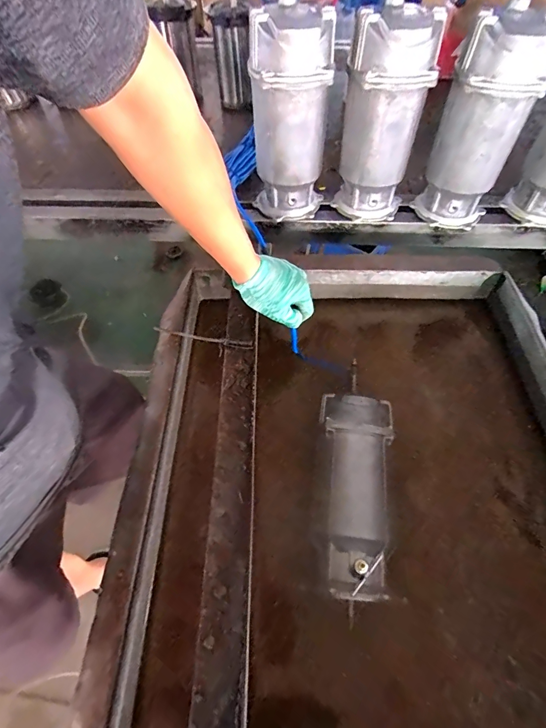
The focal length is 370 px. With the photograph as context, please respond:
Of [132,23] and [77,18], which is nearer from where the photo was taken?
[77,18]

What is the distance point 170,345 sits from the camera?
1.842 ft

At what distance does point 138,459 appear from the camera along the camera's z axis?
1.524ft

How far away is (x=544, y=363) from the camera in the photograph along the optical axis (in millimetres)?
527

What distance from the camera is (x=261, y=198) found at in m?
0.756

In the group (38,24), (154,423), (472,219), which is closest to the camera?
(38,24)

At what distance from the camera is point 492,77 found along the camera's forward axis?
1.681ft

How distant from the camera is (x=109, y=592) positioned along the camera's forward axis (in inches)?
15.12

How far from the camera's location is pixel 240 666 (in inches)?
13.62

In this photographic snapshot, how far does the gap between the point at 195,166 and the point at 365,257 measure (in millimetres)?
401

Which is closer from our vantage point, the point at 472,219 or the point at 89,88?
the point at 89,88

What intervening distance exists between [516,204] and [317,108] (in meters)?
0.436

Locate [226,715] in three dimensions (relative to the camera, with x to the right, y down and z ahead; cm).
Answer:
(-4.0, 30.5, 32.7)

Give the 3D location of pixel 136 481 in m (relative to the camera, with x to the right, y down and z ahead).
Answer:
(-0.164, 0.140, 0.449)

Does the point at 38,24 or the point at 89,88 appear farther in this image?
the point at 89,88

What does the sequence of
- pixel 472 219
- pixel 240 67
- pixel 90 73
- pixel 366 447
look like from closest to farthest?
pixel 90 73, pixel 366 447, pixel 472 219, pixel 240 67

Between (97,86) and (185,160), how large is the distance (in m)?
0.097

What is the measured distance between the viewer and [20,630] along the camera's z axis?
1.447ft

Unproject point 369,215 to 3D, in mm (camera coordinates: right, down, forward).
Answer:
(190, -291, 719)

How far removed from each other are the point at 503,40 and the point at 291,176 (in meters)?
0.337

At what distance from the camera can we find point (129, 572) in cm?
39.5

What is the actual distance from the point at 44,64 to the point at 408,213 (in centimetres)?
65.5

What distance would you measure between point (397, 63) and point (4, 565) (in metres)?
0.810
